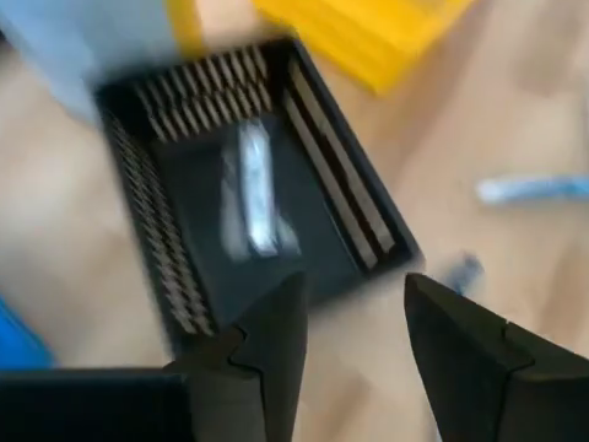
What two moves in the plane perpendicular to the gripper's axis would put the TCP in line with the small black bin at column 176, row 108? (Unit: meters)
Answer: Move the gripper 0.096 meters left and 0.040 meters up.
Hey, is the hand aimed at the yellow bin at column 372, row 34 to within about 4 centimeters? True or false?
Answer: false
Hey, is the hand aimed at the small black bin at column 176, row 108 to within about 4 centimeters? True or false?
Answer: false
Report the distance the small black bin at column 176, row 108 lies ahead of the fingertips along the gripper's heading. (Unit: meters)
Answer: Roughly 0.144 meters.
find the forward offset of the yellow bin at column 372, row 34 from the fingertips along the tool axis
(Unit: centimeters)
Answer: 16.2 centimeters or so.
